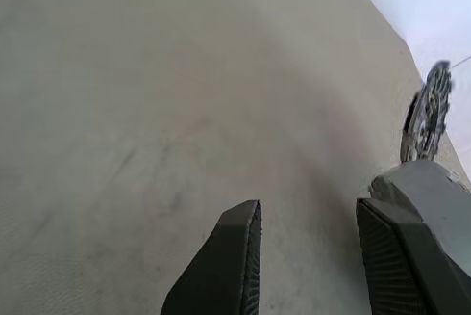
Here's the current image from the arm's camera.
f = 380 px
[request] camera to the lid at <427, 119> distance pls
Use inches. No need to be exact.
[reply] 9
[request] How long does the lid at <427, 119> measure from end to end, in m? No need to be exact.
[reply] 0.06
